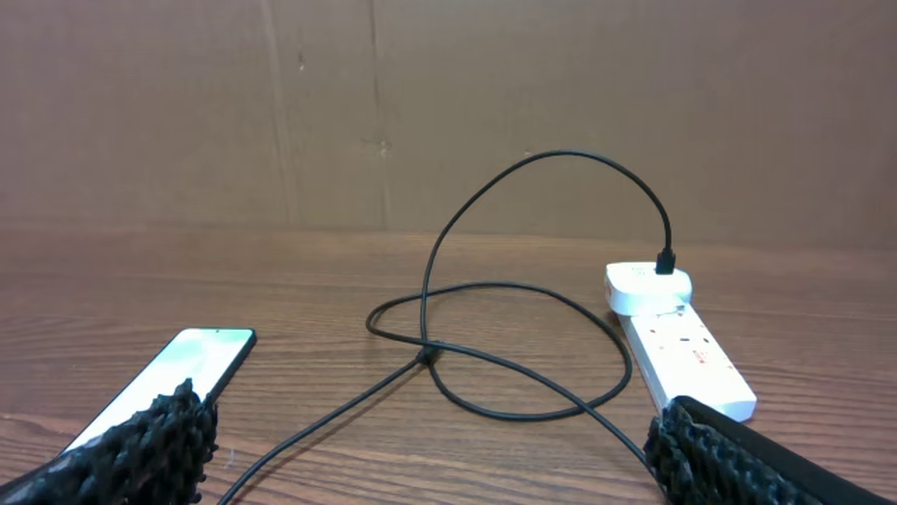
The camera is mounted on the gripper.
How much left-right adjustment before the fingers are lined up with the phone near [203, 355]?
Answer:
Left 211 millimeters.
Looking down the gripper's axis, how far ahead of the tips is the phone near [203, 355]?
Answer:
Around 246 millimeters.
